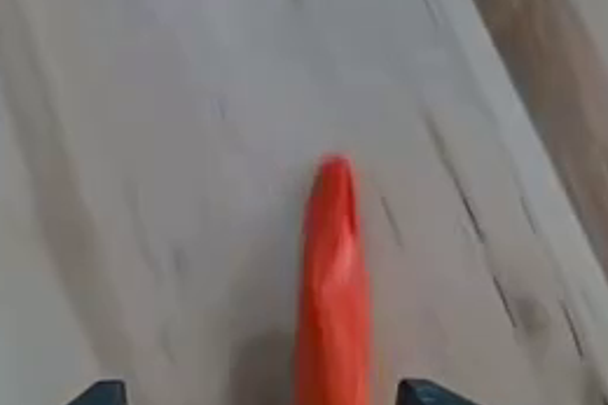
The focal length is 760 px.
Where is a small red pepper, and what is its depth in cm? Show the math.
Pixel: (330, 317)
Edges: (299, 317), (371, 319)
Size in the image = sqrt((371 - 299)**2 + (319 - 317)**2) = 72 px
Physical size ~ 1.3 cm
Depth = focal length * physical size / size in the image = 760 * 1.3 / 72 = 13.7 cm
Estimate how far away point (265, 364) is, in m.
0.147
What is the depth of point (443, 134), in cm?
14.6
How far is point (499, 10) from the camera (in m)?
0.147
